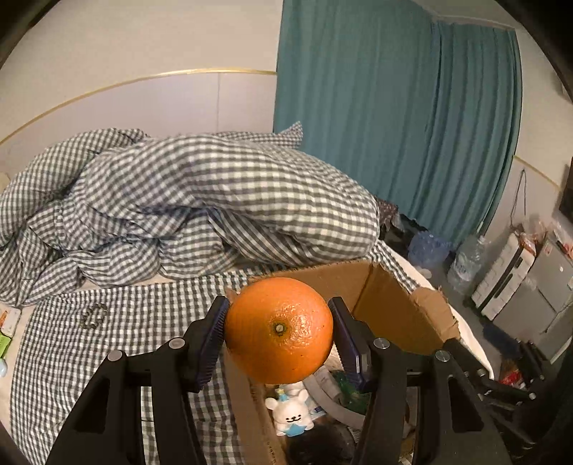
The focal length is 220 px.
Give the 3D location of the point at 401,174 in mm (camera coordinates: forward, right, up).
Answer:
(1844, 1206, 691)

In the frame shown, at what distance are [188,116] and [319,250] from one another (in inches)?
44.31

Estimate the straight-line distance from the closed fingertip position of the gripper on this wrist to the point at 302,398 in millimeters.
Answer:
185

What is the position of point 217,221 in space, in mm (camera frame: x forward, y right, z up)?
(445, -126, 50)

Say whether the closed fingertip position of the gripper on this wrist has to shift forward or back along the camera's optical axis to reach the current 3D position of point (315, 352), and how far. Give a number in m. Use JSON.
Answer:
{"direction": "back", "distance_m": 0.044}

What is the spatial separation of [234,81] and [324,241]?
1143 mm

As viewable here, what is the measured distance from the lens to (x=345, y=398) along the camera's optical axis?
245mm

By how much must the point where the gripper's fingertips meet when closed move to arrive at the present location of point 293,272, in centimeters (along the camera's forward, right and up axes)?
(19.2, 2.2, -0.4)

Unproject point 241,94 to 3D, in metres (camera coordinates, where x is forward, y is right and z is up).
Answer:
(1.027, -0.210, 0.855)

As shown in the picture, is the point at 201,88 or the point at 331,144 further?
the point at 331,144

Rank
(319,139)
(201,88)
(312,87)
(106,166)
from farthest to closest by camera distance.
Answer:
(319,139)
(312,87)
(201,88)
(106,166)

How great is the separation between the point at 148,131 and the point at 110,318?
3.475ft

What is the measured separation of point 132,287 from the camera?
0.449 meters

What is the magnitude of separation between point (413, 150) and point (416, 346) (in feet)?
6.872

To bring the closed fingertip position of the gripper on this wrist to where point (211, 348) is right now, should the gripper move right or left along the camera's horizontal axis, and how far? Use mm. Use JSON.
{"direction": "left", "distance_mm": 27}

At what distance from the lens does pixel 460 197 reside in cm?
149.2

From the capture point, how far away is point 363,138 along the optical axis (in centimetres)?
152.8

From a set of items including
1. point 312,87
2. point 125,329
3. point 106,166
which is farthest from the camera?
point 312,87

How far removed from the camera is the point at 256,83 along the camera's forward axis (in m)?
1.012

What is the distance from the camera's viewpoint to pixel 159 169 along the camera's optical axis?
1.122 ft

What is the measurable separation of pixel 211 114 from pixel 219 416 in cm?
130.7

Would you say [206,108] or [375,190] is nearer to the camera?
[206,108]

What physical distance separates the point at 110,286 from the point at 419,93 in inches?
96.04

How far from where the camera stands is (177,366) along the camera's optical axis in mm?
65

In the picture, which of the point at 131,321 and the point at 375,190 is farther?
the point at 375,190

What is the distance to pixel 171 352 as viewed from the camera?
6.9 cm

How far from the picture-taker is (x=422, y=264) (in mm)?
1483
